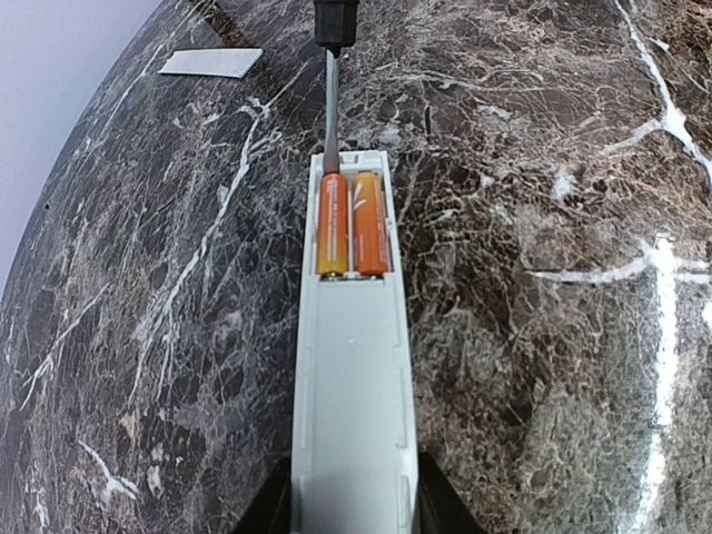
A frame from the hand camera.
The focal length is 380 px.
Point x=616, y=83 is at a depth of 13cm.
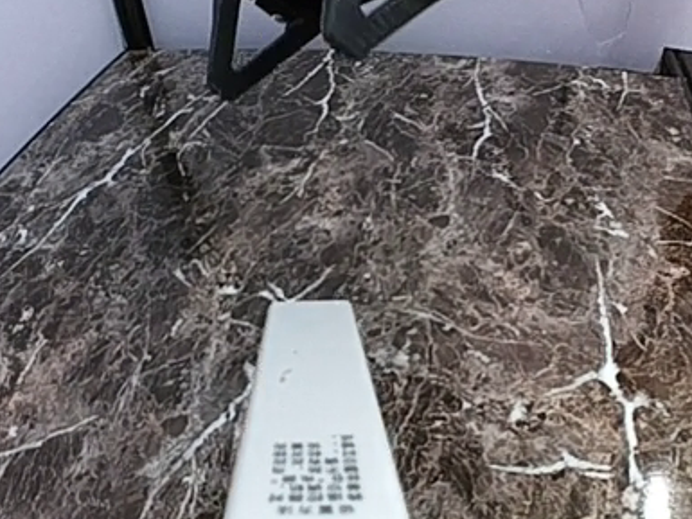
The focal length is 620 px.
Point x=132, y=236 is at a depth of 49cm.
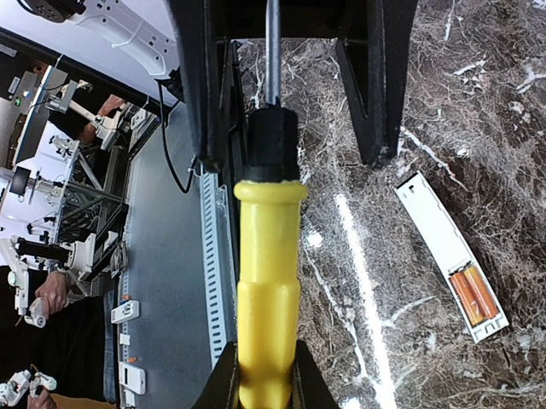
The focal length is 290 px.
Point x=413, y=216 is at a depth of 23cm.
